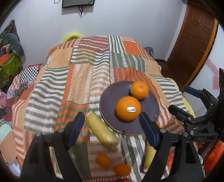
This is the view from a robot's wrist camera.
3D dist the stickered orange located at (128, 108) to the dark purple plate located at (112, 98):
3.0 inches
gripper opening for the stickered orange located at (128, 108):
2.7 inches
the stickered orange located at (128, 108) vs the dark purple plate located at (112, 98) closest:
the stickered orange
